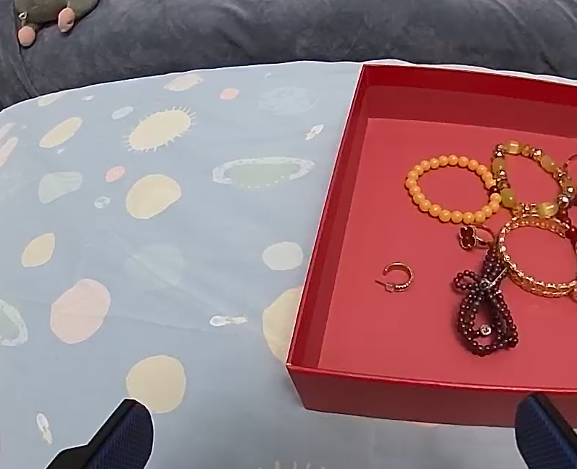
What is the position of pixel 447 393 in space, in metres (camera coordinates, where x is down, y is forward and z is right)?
(0.060, 0.152, 0.059)

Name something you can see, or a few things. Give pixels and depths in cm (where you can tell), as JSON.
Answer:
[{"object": "small ring", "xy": [396, 277]}, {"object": "desk", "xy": [98, 262], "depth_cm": 28.6}, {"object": "red tray", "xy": [322, 262], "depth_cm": 21.3}]

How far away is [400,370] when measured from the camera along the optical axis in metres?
0.203

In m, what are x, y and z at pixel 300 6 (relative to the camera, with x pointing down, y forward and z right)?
(-0.427, 0.760, 0.014)

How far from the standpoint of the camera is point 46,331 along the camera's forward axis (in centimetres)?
25.3

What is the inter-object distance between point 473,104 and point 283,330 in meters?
0.222

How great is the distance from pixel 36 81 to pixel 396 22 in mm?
824

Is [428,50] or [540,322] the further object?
[428,50]

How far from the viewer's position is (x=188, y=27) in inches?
31.92

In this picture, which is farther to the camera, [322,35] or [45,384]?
[322,35]

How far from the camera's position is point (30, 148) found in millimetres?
422

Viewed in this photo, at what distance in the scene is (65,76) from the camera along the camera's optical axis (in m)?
0.896

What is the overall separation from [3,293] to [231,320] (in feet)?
0.618

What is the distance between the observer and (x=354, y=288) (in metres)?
0.240

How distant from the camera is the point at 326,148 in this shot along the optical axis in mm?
329

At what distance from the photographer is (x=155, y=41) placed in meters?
0.830

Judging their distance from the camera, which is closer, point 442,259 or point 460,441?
point 460,441

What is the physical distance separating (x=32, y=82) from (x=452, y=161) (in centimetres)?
102.5
